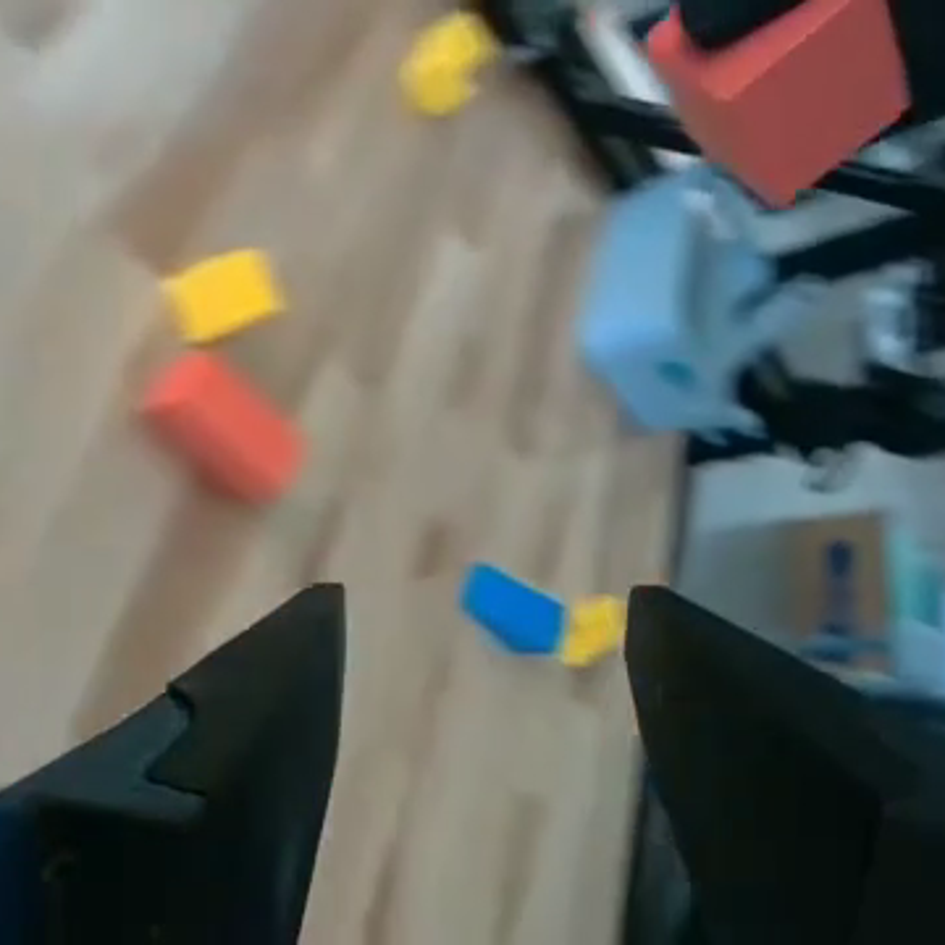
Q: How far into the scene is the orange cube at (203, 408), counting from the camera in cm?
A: 34.4 cm.
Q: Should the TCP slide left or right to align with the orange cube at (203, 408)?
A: Left.
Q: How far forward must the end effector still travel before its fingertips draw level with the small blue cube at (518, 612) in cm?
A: 34.8 cm.
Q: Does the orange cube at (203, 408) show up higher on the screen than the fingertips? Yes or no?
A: Yes.
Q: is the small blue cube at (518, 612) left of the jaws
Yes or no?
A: No.
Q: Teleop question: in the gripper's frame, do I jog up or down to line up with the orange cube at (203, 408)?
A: Down.
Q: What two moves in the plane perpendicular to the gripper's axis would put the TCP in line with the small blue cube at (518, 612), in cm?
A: Right: 4.5 cm, down: 18.9 cm.
